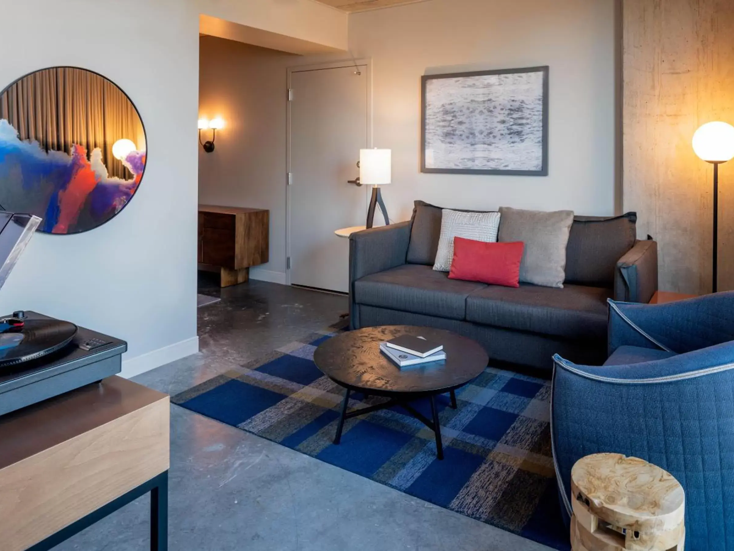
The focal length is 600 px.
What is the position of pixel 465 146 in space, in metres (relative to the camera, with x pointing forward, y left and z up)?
(4.51, -0.75, 0.97)

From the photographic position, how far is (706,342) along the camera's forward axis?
2.18 metres

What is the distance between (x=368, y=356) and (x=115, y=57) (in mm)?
2005

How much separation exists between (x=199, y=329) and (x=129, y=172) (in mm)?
1429

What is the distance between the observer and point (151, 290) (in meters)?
3.43

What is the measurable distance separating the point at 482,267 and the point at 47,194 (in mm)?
2389

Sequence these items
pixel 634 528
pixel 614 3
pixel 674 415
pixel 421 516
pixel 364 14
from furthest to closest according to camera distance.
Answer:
pixel 364 14
pixel 614 3
pixel 421 516
pixel 674 415
pixel 634 528

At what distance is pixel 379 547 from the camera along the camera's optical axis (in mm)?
1873

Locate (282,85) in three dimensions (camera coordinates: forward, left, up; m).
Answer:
(5.49, 0.77, 1.73)

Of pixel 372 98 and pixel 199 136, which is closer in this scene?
pixel 372 98

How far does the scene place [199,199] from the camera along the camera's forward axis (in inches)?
253

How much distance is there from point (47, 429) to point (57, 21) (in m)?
2.45

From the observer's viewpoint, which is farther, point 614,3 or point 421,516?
point 614,3

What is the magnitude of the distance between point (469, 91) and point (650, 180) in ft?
4.80

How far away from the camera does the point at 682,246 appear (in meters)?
3.65

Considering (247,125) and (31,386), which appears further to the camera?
(247,125)

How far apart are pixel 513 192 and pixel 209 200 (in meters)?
3.33

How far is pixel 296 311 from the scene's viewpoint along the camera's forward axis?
4.79 metres

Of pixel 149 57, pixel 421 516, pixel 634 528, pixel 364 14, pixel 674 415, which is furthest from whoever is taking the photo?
pixel 364 14

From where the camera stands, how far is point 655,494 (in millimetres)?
1026

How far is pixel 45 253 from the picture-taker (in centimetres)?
287

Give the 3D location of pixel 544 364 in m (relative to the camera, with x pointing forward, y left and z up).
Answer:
(3.28, -0.98, -0.49)

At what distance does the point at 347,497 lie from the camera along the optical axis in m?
2.16
